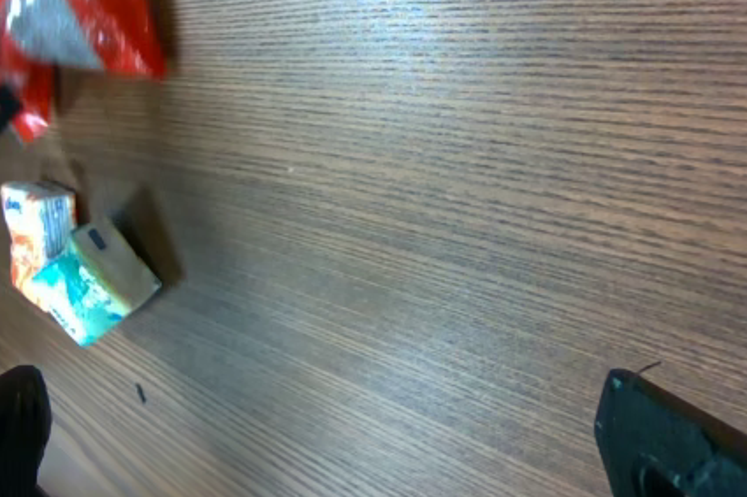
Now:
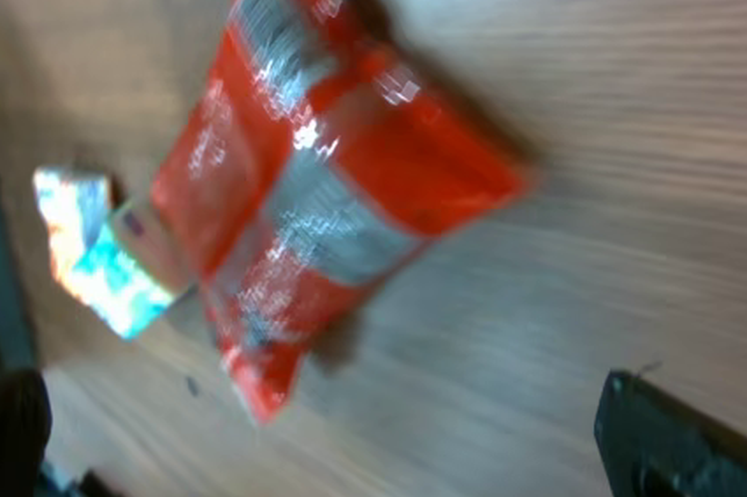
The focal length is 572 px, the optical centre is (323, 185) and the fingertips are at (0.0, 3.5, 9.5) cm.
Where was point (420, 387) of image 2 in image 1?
[343, 393]
